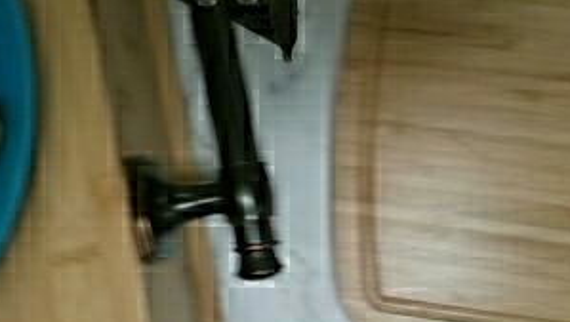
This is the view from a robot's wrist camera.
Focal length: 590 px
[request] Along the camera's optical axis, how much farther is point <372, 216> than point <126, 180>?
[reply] 82 millimetres
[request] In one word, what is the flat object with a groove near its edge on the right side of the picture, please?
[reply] Board
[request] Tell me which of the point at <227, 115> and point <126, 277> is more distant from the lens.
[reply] The point at <227, 115>
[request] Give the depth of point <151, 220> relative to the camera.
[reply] 276 millimetres
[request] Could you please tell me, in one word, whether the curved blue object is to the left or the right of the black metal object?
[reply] Left
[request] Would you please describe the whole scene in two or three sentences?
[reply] The slightly blurry photo shows a black metal object with a T-shaped lower part in front of a pale, marble-like surface. On the right is a light wooden board with a groove near its edge. On the left are a wooden surface and the curved edge of a blue object, which is partly out of view.
